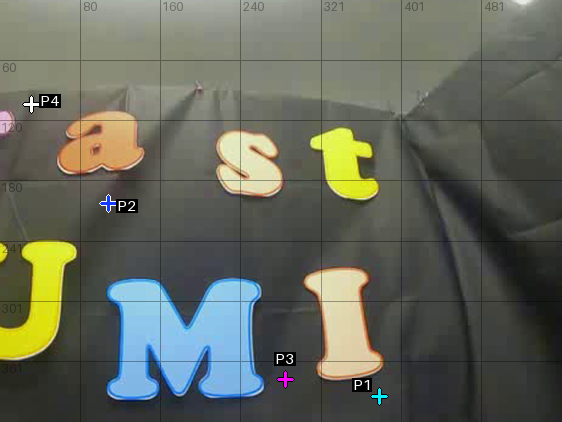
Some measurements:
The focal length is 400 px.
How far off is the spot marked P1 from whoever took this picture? 819 millimeters
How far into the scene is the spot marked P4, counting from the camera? 1038 millimeters
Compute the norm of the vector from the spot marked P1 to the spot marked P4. 1340 millimeters
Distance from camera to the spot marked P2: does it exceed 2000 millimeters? no
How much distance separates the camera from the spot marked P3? 815 millimeters
